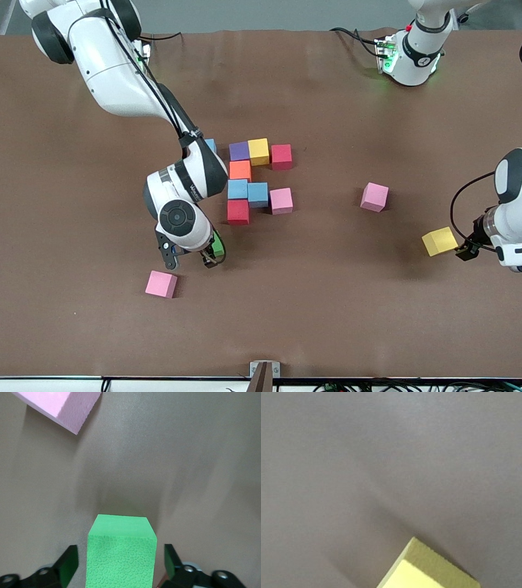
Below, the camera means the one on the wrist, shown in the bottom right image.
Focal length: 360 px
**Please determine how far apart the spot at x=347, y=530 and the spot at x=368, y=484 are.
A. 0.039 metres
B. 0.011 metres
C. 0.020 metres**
A

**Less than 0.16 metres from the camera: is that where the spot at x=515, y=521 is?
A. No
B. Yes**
A

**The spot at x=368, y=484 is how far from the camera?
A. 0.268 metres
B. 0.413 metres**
A

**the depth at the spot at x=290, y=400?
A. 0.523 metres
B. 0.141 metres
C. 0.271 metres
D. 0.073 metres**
C

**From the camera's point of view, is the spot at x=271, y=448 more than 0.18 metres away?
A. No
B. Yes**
B

